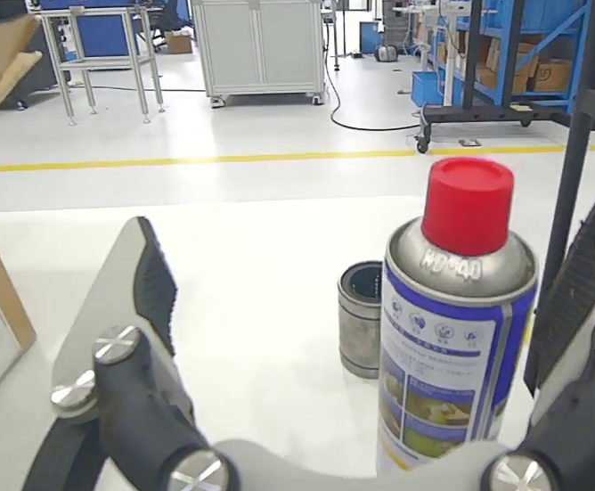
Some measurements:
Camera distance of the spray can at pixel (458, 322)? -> 15.5 cm
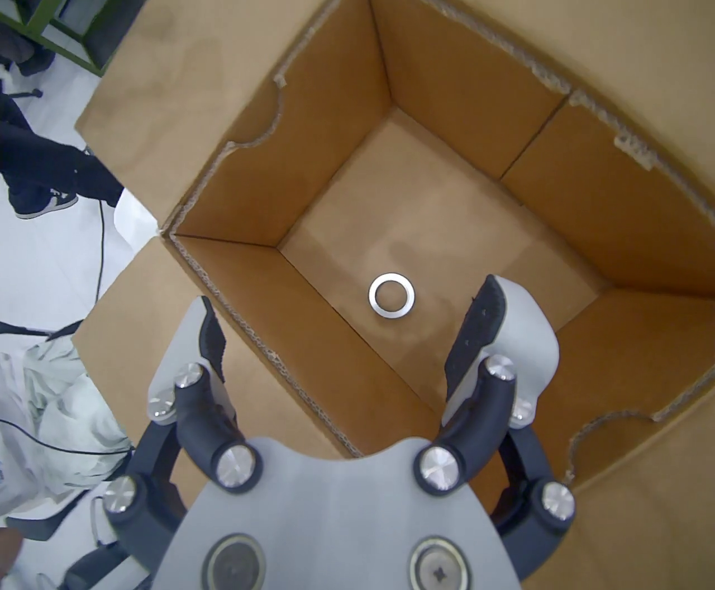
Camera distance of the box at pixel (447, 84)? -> 18.9 cm
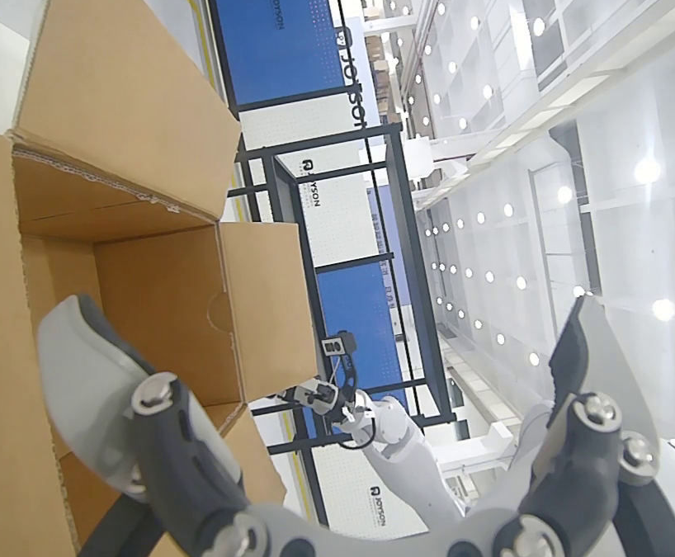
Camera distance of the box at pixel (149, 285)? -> 50.7 cm
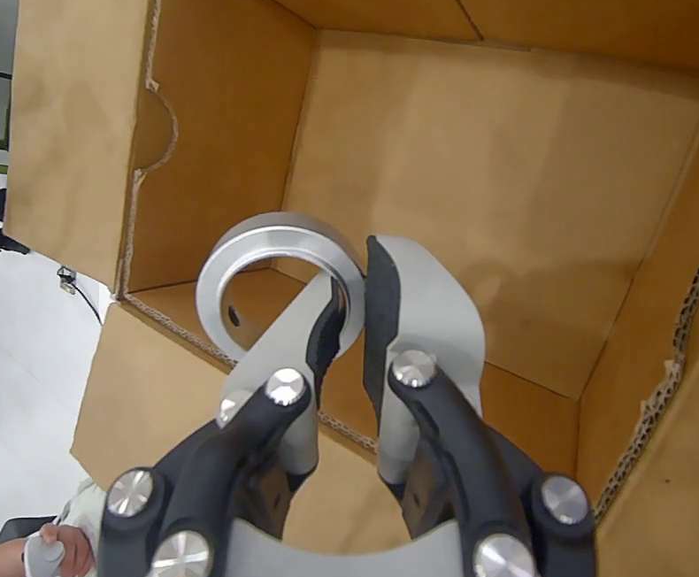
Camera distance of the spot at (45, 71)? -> 27.6 cm
